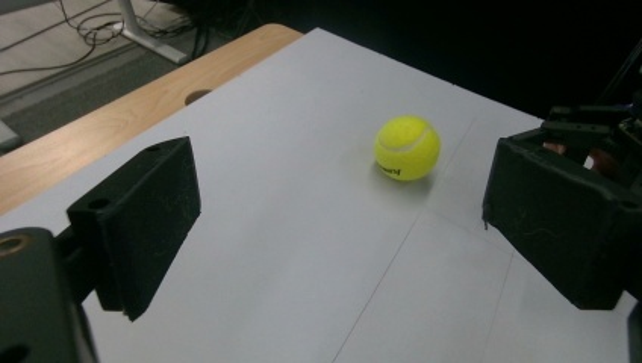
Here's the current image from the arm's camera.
- Judging by the image, how wide do you think the tennis ball located at x=406, y=141 is? I need it in inches.
- Approximately 2.5 in.
